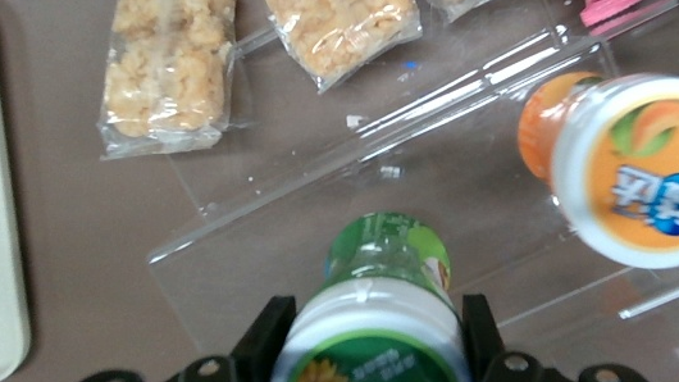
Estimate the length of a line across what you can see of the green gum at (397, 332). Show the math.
True span: about 4.4 cm
Edges: (290, 332), (461, 332)
Span in the image = 461 - 290 = 171 px
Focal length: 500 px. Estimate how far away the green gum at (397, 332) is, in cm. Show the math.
Depth = focal length * true span / span in the image = 500 * 4.4 / 171 = 12.9 cm
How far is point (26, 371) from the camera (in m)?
0.341
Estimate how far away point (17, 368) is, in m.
0.340
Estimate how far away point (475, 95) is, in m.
0.298
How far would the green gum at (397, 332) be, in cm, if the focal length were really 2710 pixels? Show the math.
Depth = focal length * true span / span in the image = 2710 * 4.4 / 171 = 69.7 cm
